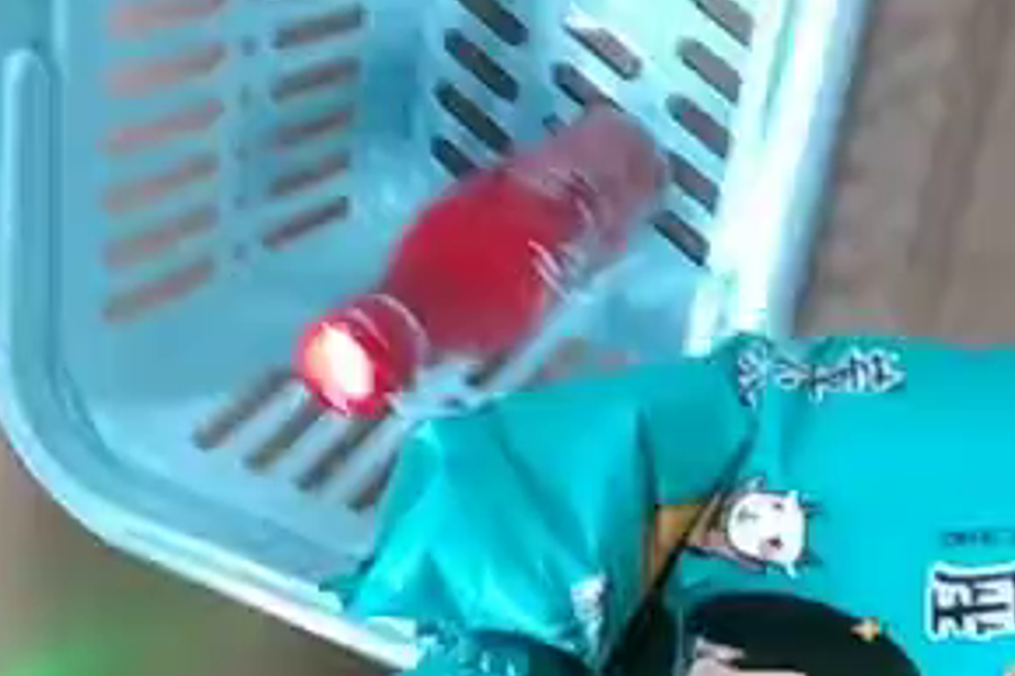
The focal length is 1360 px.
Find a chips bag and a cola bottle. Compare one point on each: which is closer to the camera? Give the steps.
Chips bag: at (831, 569), depth: about 15.0 cm
Cola bottle: at (481, 257), depth: about 39.7 cm
Depths: 15.0 < 39.7
Closer to the camera: chips bag
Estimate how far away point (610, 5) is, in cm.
49.2
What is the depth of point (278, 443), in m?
0.437
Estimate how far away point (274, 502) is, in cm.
41.2
